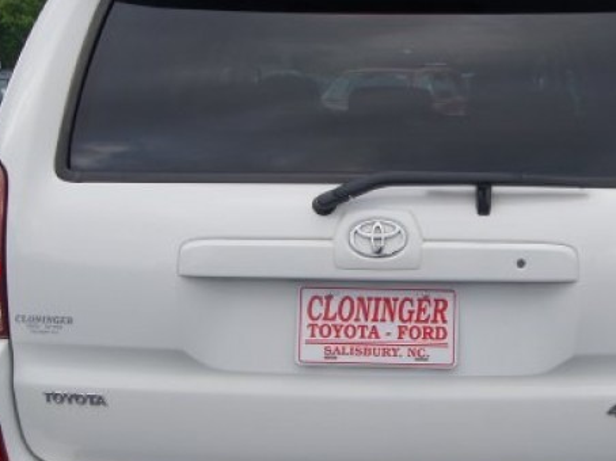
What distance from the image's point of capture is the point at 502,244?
2559 mm

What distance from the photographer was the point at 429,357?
2624mm

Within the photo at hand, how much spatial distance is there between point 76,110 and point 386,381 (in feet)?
3.19

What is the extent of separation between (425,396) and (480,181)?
50cm

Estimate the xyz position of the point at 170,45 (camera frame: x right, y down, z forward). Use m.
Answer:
(-0.33, -0.44, 2.87)

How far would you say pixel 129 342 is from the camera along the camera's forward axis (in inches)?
106

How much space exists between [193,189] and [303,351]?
17.5 inches

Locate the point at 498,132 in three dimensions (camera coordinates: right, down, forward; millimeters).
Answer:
(442, -228, 2720)

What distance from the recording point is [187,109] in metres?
2.82

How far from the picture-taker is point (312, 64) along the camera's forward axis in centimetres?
283

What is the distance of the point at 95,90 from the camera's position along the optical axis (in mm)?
2860

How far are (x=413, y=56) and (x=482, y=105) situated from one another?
200mm

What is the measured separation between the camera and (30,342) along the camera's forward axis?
2785 mm

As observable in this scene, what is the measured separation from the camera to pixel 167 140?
2790 millimetres

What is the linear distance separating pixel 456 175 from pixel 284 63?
1.71 ft

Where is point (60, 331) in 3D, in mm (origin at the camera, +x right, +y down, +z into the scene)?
(-567, 233, 2747)

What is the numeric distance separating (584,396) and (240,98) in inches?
41.6

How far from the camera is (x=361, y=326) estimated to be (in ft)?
8.62
